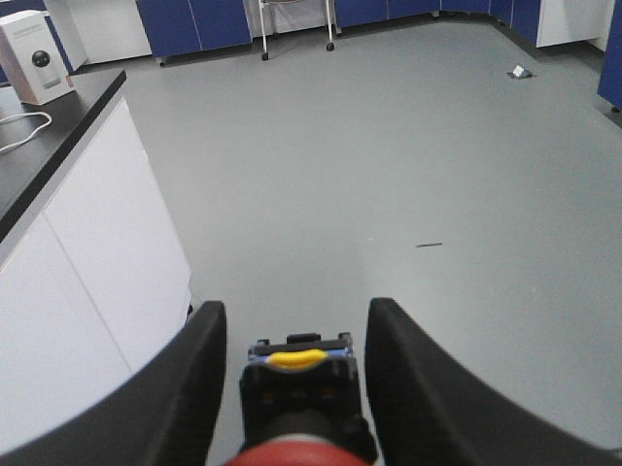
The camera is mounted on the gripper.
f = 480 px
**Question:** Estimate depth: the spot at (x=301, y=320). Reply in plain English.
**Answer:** 1.5 meters.

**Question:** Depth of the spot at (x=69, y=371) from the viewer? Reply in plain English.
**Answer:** Close to 0.8 meters.

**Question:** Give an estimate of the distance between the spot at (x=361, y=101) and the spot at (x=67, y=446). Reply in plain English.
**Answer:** Roughly 2.8 meters.

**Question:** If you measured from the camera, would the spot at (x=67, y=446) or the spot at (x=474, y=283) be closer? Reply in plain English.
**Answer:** Pretty sure it's the spot at (x=67, y=446).

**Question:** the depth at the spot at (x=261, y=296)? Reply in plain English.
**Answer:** That's 1.6 meters.

